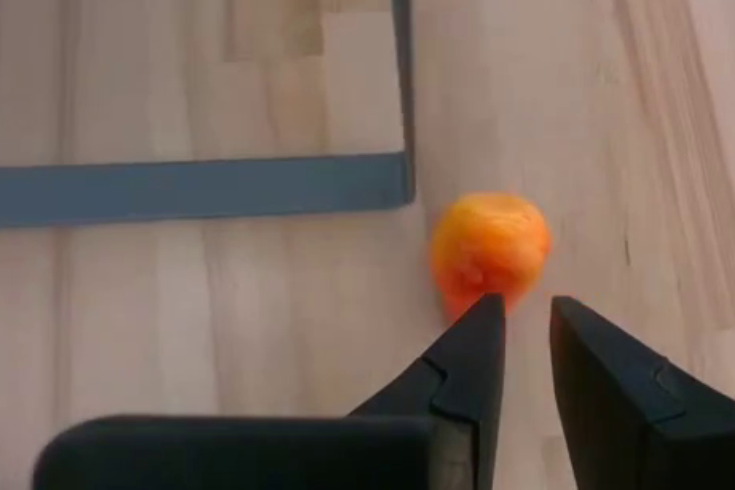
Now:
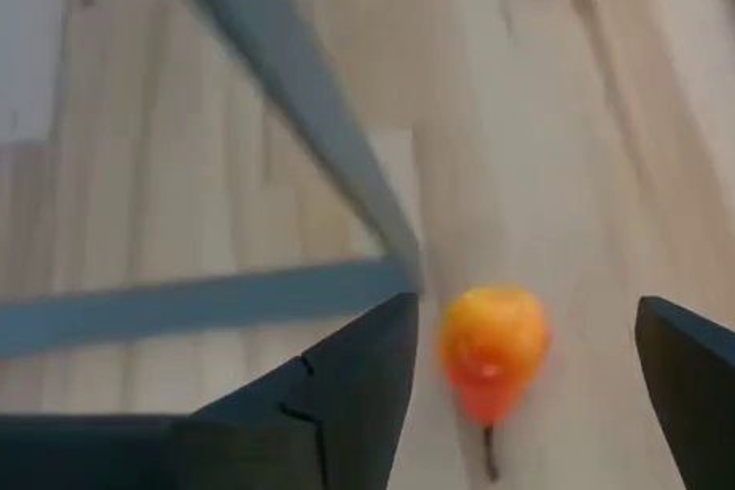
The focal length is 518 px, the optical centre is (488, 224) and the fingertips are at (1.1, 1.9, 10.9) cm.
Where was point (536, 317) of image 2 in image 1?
[538, 228]
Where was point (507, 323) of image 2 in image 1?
[510, 234]
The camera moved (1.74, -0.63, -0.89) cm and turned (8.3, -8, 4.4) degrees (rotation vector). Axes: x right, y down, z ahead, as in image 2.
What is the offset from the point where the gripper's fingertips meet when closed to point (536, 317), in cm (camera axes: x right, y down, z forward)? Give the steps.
Match in image 1: (538, 228)
Lens distortion: small
Corrected for the turn = (538, 228) rotated by (-8.3, 8, -4.4) degrees = (617, 298)
Shift in x = 617 - 536 = 81 px
Pixels from centre = 617 - 488 = 129 px
Depth = (focal length * move right - pixels from centre * move ahead) / shift = (518 * 1.74 - 129 * (-0.89)) / 81 = (901.32 - (-114.81)) / 81 = 1016.13 / 81 = 12.5 cm
Right of the camera = (x - centre x) * depth / focal length = (536 - 488) * 12.5 / 518 = 1.2 cm
Down from the camera = (y - centre y) * depth / focal length = (317 - 224) * 12.5 / 518 = 2.2 cm
From the fingertips = (right, down, depth) - fingertips = (1.2, 2.2, 12.5) - (1.1, 1.9, 10.9) = (0.1, 0.3, 1.6) cm
If I closed now, would that point be between the fingertips? maybe
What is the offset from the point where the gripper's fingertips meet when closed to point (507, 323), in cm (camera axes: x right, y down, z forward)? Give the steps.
Match in image 1: (510, 234)
Lens distortion: small
Corrected for the turn = (510, 234) rotated by (-8.3, 8, -4.4) degrees = (588, 306)
Shift in x = 588 - 507 = 81 px
Pixels from centre = 588 - 488 = 100 px
Depth = (focal length * move right - pixels from centre * move ahead) / shift = (518 * 1.74 - 100 * (-0.89)) / 81 = (901.32 - (-89)) / 81 = 990.32 / 81 = 12.2 cm
Right of the camera = (x - centre x) * depth / focal length = (507 - 488) * 12.2 / 518 = 0.4 cm
Down from the camera = (y - centre y) * depth / focal length = (323 - 224) * 12.2 / 518 = 2.3 cm
From the fingertips = (right, down, depth) - fingertips = (0.4, 2.3, 12.2) - (1.1, 1.9, 10.9) = (-0.7, 0.4, 1.3) cm
If I closed now, would that point be between the fingertips? maybe
